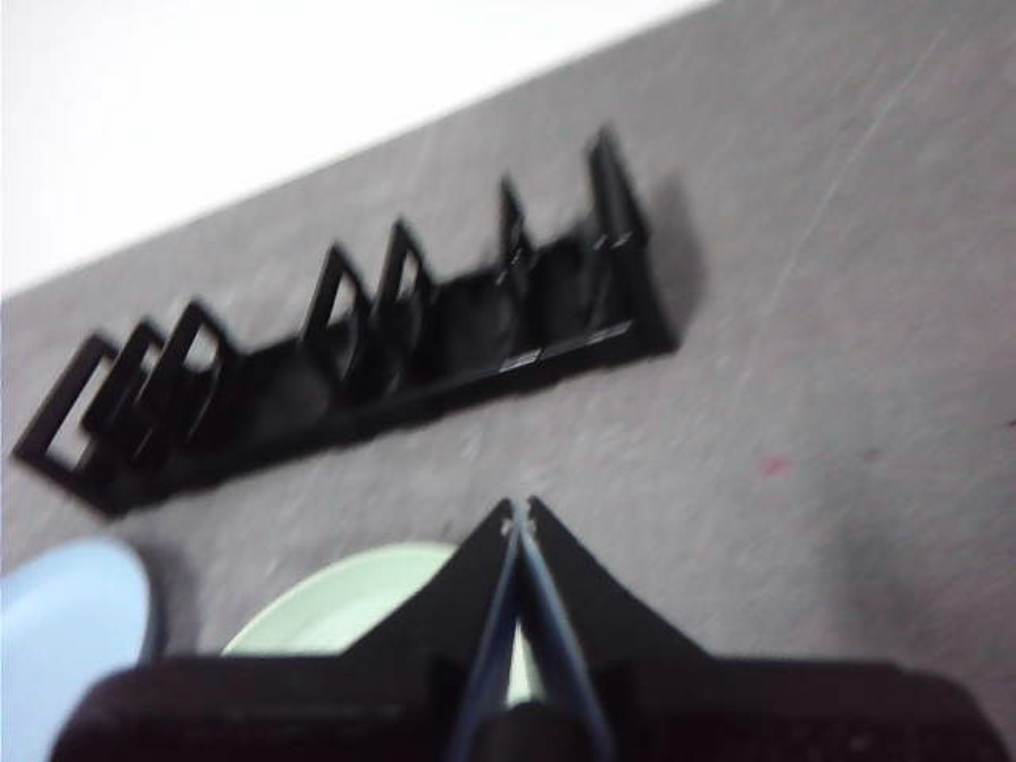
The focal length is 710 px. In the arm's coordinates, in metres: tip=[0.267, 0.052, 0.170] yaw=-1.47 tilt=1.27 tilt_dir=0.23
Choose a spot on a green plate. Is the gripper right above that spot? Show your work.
Green plate: pixel (357, 604)
Spot straight below the gripper: below the image
Offset right in the image ≈ -0.142 m
Offset up in the image ≈ 0.104 m
Image right, in the arm's axes = (cos(yaw), sin(yaw)) = (cos(-1.47), sin(-1.47)) = (0.101, -0.995)
Image up, in the arm's axes = (-sin(yaw), cos(yaw)) = (0.995, 0.101)
Move = offset right * image right + offset up * image up = -0.142 * (0.101, -0.995) + 0.104 * (0.995, 0.101) = (0.089, 0.152) m
New position = tip + move = (0.267, 0.052) + (0.089, 0.152) = (0.356, 0.204) m
Length of the move = sqrt(0.089^2 + 0.152^2) = 0.176 m
Lined up (within 0.02 m)? 0.176 >= 0.02, so no
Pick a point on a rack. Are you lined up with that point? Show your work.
Rack: pixel (351, 357)
Spot straight below the gripper: below the image
Offset right in the image ≈ -0.162 m
Offset up in the image ≈ 0.265 m
Image right, in the arm's axes = (cos(yaw), sin(yaw)) = (cos(-1.47), sin(-1.47)) = (0.101, -0.995)
Image up, in the arm's axes = (-sin(yaw), cos(yaw)) = (0.995, 0.101)
Move = offset right * image right + offset up * image up = -0.162 * (0.101, -0.995) + 0.265 * (0.995, 0.101) = (0.247, 0.188) m
New position = tip + move = (0.267, 0.052) + (0.247, 0.188) = (0.514, 0.240) m
Length of the move = sqrt(0.247^2 + 0.188^2) = 0.310 m
Lined up (within 0.02 m)? 0.310 >= 0.02, so no
